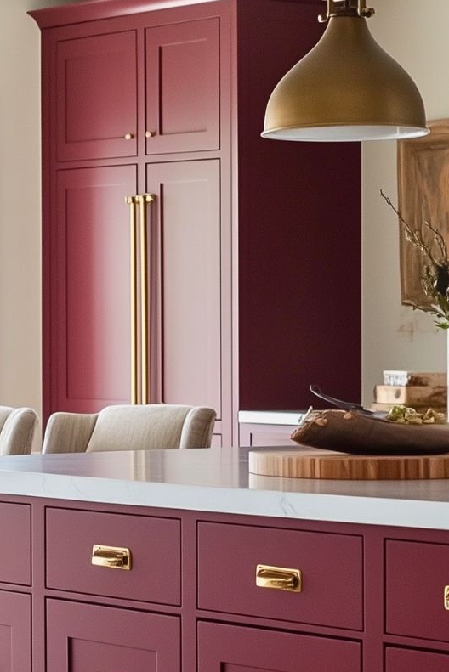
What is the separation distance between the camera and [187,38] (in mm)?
7032

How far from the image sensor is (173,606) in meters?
3.13

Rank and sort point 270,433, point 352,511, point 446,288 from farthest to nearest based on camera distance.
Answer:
point 270,433
point 446,288
point 352,511

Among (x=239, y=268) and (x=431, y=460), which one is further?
(x=239, y=268)

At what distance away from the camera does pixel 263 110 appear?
22.9ft

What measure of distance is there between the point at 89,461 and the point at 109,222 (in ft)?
12.4

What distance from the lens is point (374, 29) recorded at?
285 inches

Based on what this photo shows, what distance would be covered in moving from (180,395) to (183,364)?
0.38 ft

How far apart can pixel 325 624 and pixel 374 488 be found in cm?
23

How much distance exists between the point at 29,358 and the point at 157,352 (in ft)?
2.58

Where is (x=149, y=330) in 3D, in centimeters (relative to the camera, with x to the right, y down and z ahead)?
(-28, -2, 719)

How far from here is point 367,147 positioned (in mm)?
7185

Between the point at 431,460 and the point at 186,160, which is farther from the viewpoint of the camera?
the point at 186,160

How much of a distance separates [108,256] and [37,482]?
412 centimetres

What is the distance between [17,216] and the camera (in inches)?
303

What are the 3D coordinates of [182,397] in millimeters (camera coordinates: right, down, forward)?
(-155, 226, 7079)

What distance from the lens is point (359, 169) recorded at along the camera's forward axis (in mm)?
7242

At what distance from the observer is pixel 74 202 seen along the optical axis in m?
7.58

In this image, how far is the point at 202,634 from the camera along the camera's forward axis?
3.09m

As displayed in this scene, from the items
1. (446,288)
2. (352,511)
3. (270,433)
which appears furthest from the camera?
(270,433)

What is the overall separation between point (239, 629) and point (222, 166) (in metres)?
4.02

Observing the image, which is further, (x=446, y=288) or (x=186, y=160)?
(x=186, y=160)

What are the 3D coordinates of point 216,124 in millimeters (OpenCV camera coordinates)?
(-29, -761, 6919)
